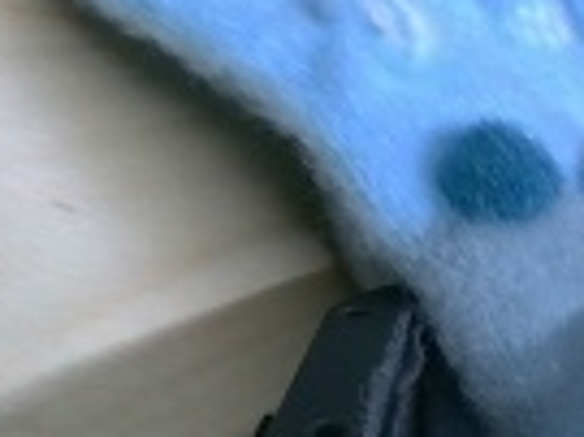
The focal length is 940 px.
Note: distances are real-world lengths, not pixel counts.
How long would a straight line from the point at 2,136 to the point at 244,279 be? Around 2.9 cm
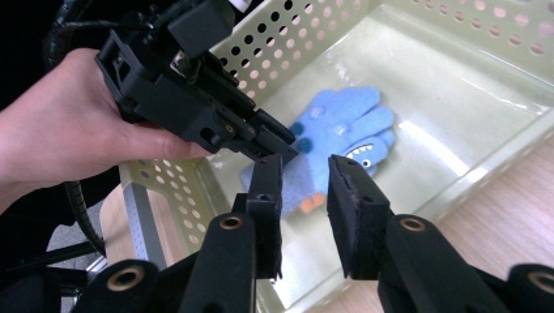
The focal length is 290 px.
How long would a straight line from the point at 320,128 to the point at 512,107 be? Around 13.3 cm
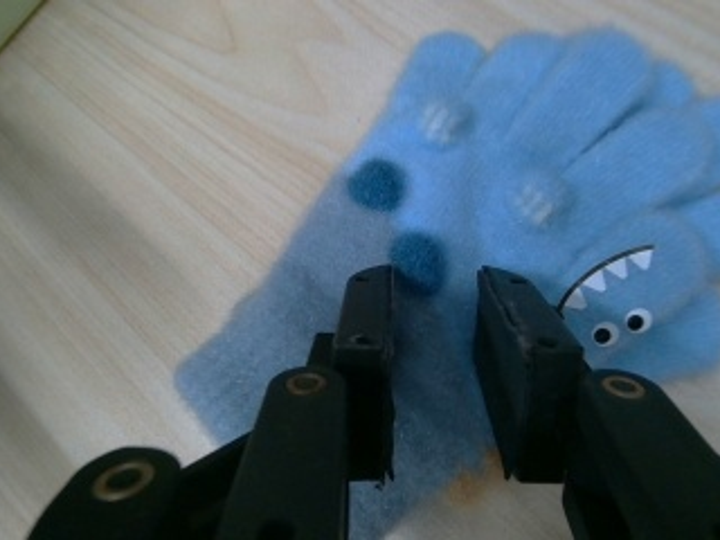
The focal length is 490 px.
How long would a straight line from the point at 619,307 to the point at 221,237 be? Around 11.1 cm
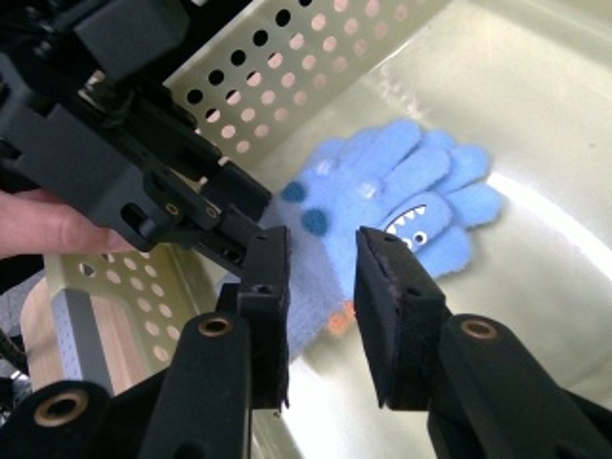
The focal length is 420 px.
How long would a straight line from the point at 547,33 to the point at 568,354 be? Around 16.4 cm
